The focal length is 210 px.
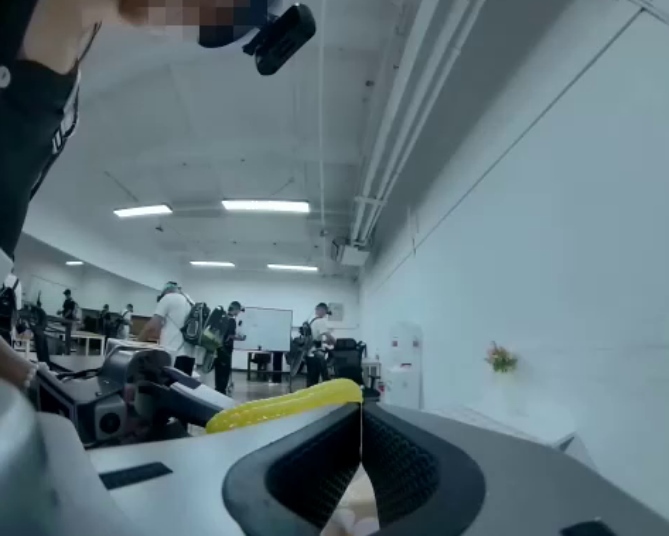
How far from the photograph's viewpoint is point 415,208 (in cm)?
207.9

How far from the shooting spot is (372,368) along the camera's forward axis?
2.981m

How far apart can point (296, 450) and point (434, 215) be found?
185.0cm

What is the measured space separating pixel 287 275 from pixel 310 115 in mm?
3408

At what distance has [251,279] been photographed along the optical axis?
15.903 ft

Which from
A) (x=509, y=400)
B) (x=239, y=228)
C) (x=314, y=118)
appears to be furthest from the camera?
(x=239, y=228)

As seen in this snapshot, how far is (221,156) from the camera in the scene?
101.20 inches

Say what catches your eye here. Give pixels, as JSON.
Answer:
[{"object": "corn", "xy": [277, 408]}]

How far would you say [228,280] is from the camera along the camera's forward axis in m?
4.839

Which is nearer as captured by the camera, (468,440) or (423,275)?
(468,440)

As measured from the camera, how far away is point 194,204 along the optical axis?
343.9cm

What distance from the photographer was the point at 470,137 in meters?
1.119

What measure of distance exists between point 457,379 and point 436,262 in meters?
0.903

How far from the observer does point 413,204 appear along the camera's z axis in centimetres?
211.2

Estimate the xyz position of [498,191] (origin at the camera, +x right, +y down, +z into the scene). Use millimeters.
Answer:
(822, -423, 883)

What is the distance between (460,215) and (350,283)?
3.692m

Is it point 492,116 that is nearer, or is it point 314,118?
point 492,116

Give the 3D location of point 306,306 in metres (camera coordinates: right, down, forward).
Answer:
(-0.638, 0.837, 4.674)
